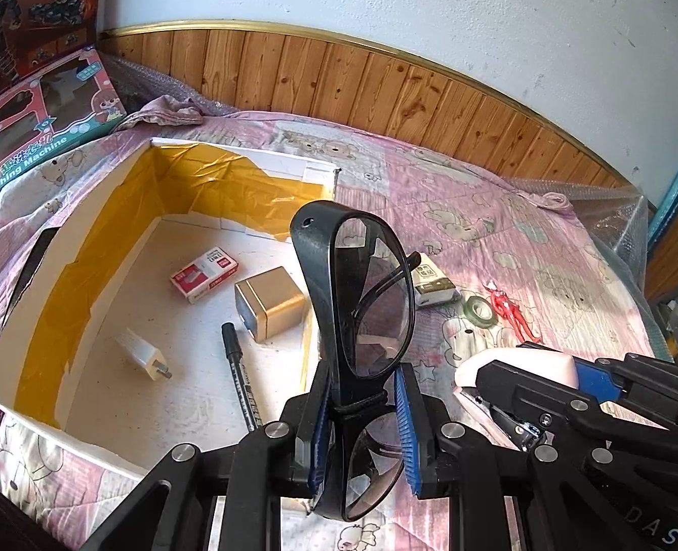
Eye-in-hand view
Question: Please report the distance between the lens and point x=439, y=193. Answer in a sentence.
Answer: The depth is 0.592 m.

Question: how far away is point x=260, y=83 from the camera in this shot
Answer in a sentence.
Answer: It's about 0.594 m away.

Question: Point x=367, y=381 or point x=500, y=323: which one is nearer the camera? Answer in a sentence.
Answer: That's point x=367, y=381.

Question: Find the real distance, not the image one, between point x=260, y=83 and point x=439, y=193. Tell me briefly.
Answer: approx 0.470 m

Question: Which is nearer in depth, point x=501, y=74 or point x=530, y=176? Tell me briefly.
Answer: Closer: point x=501, y=74

